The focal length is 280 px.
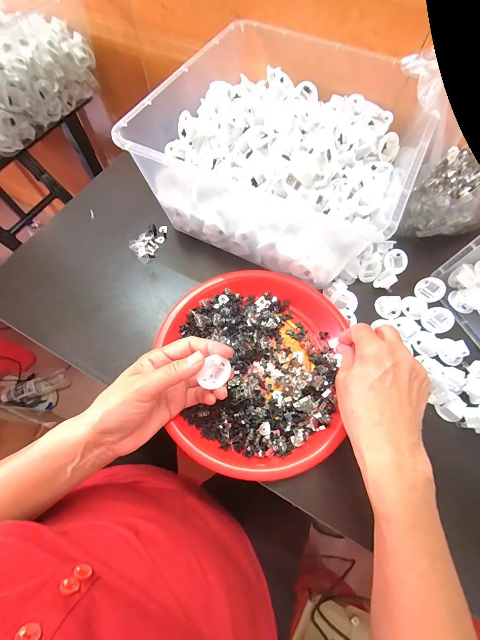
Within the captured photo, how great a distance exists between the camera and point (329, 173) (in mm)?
336

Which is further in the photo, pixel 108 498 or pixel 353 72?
pixel 353 72

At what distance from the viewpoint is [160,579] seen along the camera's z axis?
0.237 metres

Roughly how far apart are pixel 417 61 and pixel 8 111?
571mm

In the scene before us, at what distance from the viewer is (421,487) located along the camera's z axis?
0.202m

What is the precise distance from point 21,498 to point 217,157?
1.378 ft

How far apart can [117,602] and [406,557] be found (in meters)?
0.211

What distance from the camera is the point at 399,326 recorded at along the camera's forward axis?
35.2 centimetres

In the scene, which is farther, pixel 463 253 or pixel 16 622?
pixel 463 253

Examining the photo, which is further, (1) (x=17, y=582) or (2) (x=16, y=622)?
(1) (x=17, y=582)

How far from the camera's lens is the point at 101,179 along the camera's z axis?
0.452 m

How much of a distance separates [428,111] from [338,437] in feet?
1.157

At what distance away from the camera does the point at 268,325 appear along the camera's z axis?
1.132 feet

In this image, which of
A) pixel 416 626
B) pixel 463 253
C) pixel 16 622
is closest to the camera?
pixel 16 622

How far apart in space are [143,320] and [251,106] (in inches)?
12.12

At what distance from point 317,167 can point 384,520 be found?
0.355 meters

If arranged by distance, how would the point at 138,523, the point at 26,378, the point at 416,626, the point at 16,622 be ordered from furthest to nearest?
the point at 26,378, the point at 138,523, the point at 416,626, the point at 16,622

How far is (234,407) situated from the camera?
0.975 feet

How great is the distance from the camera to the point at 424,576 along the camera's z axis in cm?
18.6

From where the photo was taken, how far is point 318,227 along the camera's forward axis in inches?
12.89

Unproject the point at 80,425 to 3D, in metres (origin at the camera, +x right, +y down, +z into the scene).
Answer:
(-0.136, 0.089, 0.236)

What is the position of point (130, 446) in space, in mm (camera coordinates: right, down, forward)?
(-99, 114, 250)

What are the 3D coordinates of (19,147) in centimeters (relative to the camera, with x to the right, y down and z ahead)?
(-38.3, -29.9, 48.1)
